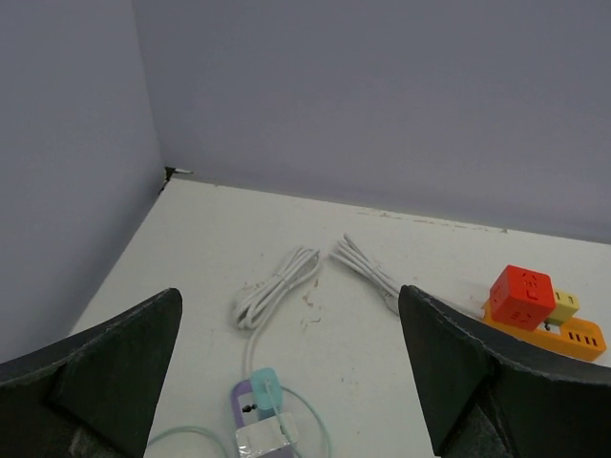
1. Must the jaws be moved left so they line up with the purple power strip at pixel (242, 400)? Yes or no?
yes
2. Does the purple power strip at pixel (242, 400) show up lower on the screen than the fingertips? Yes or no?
yes
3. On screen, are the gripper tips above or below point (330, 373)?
above
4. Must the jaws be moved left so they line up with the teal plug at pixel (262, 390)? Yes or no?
yes
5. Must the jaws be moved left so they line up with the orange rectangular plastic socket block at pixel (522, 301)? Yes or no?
no
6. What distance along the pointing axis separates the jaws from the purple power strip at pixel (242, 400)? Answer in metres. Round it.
0.05
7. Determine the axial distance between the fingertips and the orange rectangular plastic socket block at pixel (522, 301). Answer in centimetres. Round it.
17
